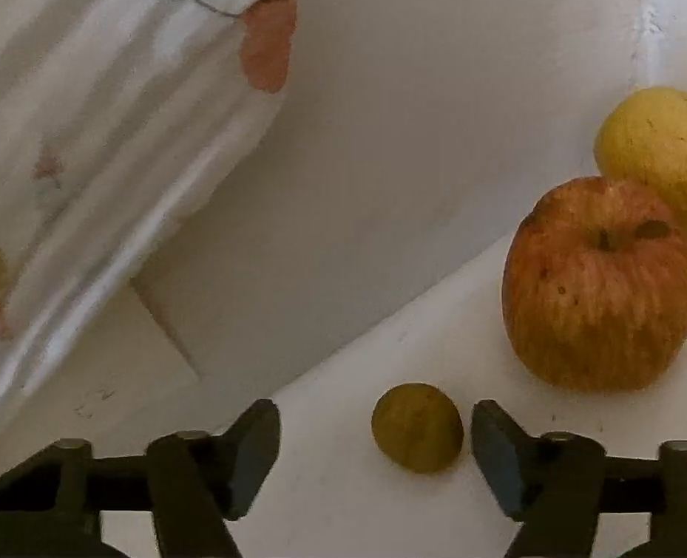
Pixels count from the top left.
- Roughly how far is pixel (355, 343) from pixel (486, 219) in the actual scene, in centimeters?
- 6.6 centimeters.
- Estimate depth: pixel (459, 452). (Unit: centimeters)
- 16.3 centimeters.
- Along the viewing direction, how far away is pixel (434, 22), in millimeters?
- 150 millimeters.
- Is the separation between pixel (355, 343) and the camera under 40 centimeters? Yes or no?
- Yes.
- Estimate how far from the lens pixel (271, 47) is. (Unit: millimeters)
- 113 millimeters.
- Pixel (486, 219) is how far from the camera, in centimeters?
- 19.7 centimeters.
